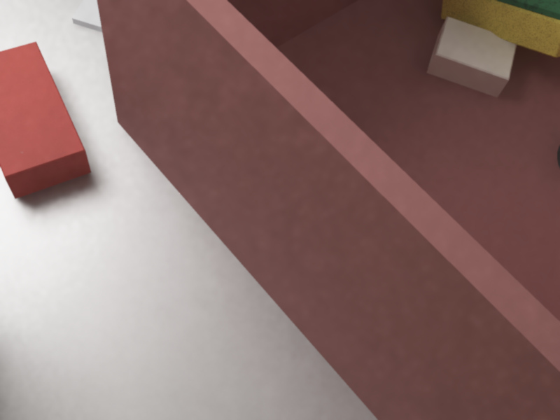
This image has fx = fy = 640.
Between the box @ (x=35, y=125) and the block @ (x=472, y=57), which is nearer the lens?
box
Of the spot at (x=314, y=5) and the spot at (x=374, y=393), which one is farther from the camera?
spot at (x=314, y=5)
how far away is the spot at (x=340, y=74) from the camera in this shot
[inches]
18.5
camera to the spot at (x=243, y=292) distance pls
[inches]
15.1
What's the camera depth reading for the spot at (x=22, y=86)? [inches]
15.8
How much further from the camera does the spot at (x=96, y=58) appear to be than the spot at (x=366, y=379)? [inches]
4.6
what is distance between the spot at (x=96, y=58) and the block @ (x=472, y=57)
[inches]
10.5
